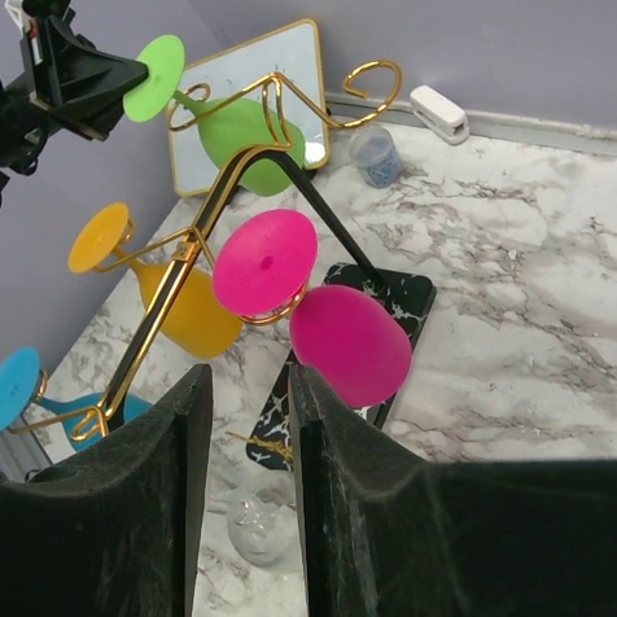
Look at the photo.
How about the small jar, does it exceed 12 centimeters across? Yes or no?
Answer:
no
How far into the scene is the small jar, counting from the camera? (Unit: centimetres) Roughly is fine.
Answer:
It's 65 centimeters away.
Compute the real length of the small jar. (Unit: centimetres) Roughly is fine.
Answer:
8 centimeters end to end.
